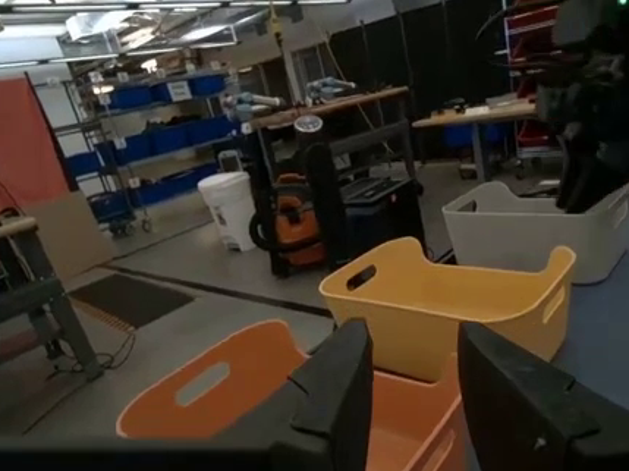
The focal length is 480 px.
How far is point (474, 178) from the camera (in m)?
4.068
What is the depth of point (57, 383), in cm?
238.1
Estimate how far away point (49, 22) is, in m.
4.838
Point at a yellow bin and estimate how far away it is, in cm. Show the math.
Location: (408, 326)
Opposite edges: (328, 304), (566, 318)
Span in pixels = sqrt((566 - 328)**2 + (318 - 304)**2) = 238 px
True span ~ 19.7 cm
Depth = focal length * true span / span in pixels = 480 * 19.7 / 238 = 39.7 cm
